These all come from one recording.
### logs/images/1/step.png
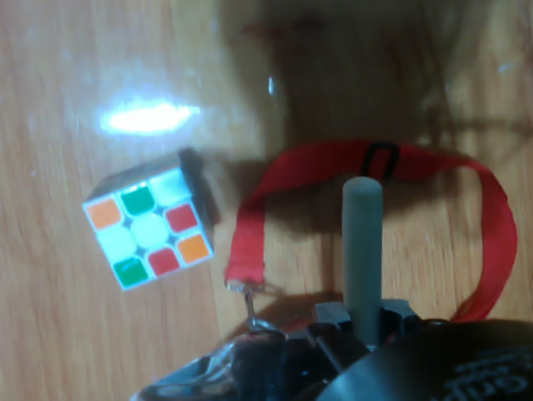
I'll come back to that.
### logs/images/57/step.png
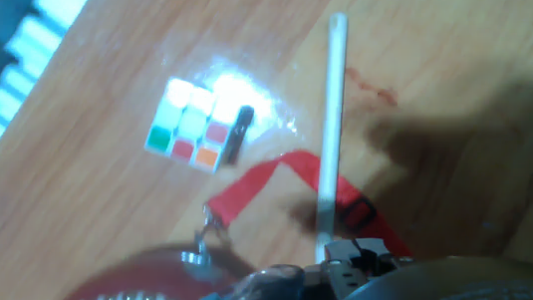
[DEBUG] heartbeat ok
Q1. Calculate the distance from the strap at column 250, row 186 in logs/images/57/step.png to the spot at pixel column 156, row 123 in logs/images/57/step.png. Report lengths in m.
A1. 0.097

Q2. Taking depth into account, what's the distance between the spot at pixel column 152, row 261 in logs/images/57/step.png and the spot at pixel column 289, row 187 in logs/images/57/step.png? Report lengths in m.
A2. 0.122

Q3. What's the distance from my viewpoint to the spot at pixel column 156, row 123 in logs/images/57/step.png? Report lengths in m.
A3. 0.322

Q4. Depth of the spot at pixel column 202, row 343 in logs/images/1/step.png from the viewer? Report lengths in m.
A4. 0.356

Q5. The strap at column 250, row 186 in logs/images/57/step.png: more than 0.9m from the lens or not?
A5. nope

